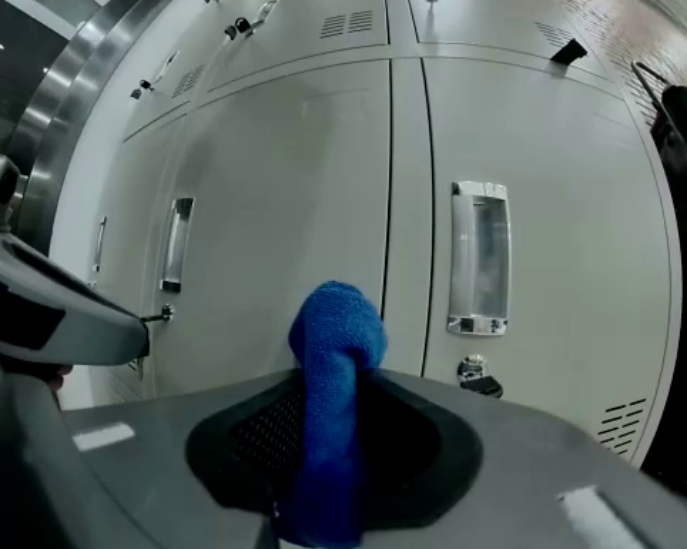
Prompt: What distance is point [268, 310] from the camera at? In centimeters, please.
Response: Roughly 16.7 cm.

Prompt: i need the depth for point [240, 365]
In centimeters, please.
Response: Roughly 17.1 cm.

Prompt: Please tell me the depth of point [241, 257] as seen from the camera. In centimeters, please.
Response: Roughly 17.7 cm.

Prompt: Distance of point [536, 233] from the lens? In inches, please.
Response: Roughly 4.7 in.

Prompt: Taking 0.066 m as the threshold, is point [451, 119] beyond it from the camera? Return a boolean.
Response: True

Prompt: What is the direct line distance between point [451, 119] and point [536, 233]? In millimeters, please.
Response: Roughly 110 mm.

